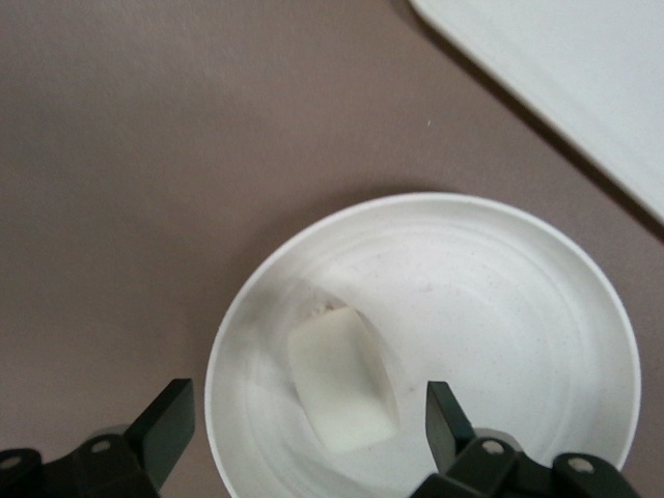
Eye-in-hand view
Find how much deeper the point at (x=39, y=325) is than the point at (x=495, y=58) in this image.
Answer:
Approx. 2.7 centimeters
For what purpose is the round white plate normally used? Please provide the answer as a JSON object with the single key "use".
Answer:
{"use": "holding or serving food"}
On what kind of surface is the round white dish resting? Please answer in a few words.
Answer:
A plain brown surface
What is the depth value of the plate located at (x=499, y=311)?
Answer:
Approx. 19.6 centimeters
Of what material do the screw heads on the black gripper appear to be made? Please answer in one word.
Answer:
Metal
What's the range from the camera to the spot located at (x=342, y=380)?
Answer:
Approx. 16.2 centimeters
